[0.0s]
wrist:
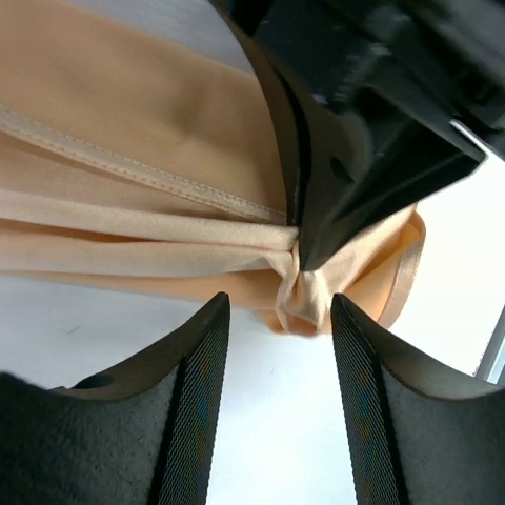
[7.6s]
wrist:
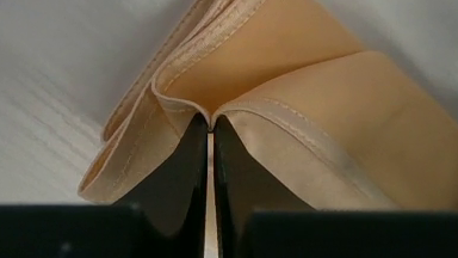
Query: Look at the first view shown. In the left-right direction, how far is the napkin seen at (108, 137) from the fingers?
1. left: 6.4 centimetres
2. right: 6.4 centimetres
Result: 1. left: 6.4 centimetres
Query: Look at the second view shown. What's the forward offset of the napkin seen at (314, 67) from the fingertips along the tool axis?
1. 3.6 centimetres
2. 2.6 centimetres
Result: 2. 2.6 centimetres
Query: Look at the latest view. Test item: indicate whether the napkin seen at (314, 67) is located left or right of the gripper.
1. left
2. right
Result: 2. right
